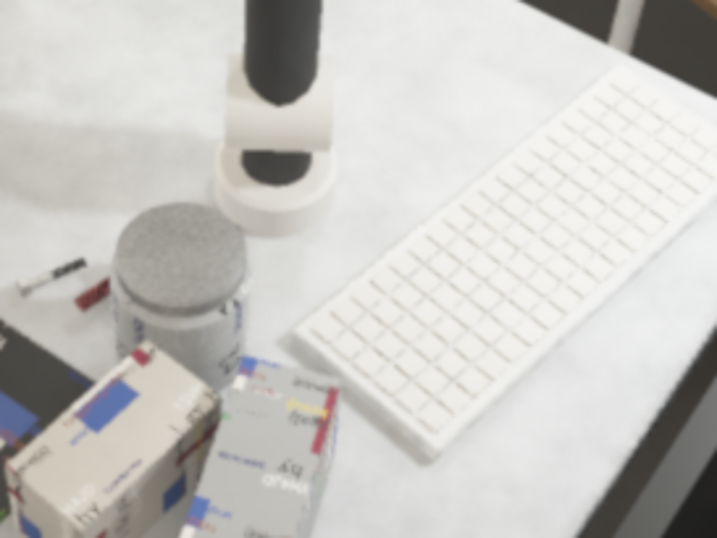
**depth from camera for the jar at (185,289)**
1.065 metres

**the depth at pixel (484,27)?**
1.368 metres

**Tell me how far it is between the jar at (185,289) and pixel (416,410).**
0.176 metres

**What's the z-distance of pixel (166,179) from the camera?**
1.254 metres

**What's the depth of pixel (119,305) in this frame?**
1.085 metres

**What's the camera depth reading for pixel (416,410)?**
1.133 metres

